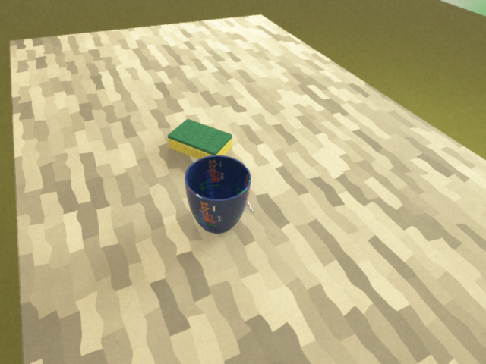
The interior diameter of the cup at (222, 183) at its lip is 7.4 centimeters.
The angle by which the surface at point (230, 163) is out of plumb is 1 degree.
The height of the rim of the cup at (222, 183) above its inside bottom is 7.3 centimeters.
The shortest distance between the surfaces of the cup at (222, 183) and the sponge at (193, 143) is 7.0 centimeters.
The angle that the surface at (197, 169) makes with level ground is 89 degrees.
